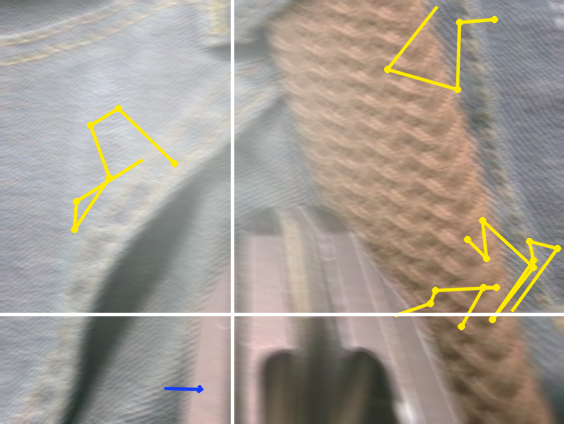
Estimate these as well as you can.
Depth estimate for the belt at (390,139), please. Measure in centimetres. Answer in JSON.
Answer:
{"result_cm": 7.9}
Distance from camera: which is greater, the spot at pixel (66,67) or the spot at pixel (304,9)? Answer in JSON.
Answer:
{"result": "spot at pixel (66,67)"}
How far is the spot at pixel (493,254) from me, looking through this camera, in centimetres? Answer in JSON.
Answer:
{"result_cm": 7.3}
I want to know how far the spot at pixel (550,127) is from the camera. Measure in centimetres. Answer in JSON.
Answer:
{"result_cm": 9.3}
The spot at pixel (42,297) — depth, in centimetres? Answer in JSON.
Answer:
{"result_cm": 8.9}
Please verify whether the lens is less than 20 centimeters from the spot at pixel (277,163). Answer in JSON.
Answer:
{"result": true}
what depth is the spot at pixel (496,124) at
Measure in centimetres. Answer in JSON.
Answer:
{"result_cm": 9.3}
